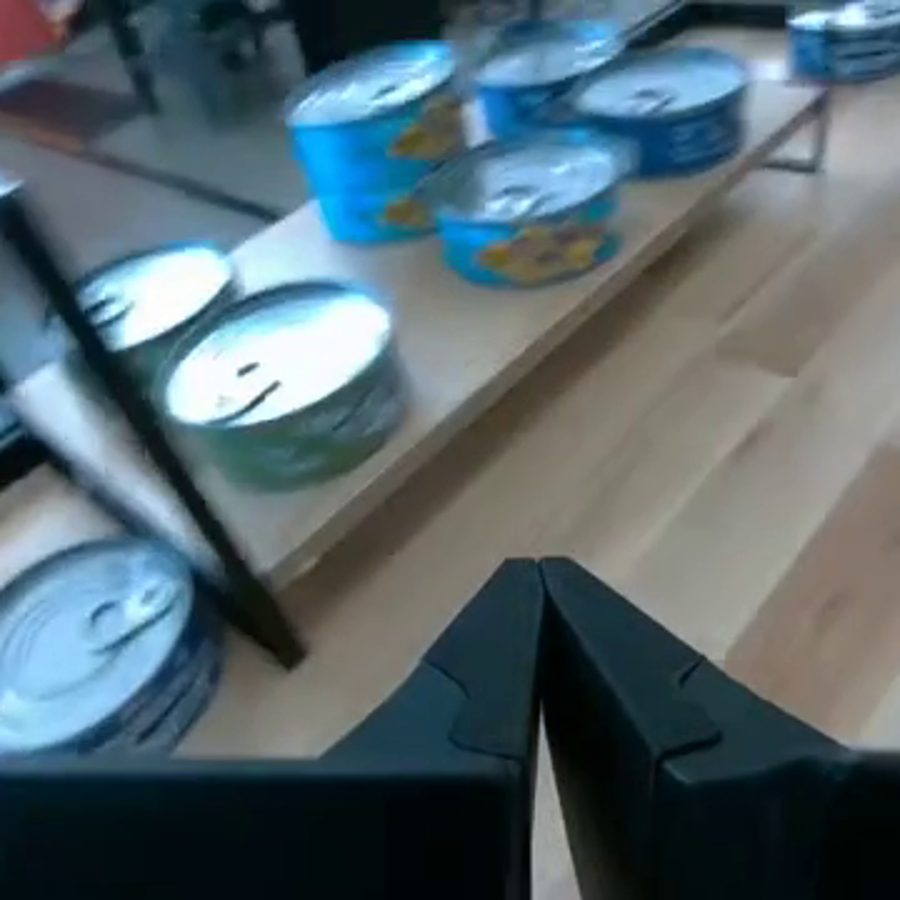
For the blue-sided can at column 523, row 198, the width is 7.5 cm.
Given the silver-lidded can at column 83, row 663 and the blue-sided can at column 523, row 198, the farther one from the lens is the blue-sided can.
